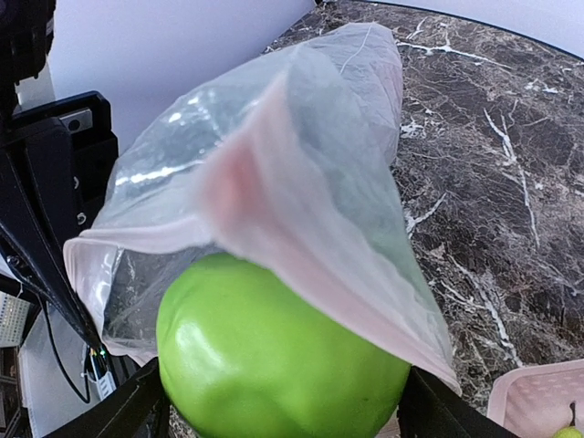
Point (x=82, y=97) sits 5 inches from the camera.
Point (x=501, y=193) lies at roughly 10 inches from the camera.
The camera is separated from point (x=45, y=75) by 4 inches.
From the viewpoint of this photo, point (x=516, y=117) is 11 inches away.
The z-distance from the camera to point (x=497, y=30) is 13 inches.
Measured in 3D, the distance from point (x=501, y=193) to point (x=516, y=117) is 4 inches.
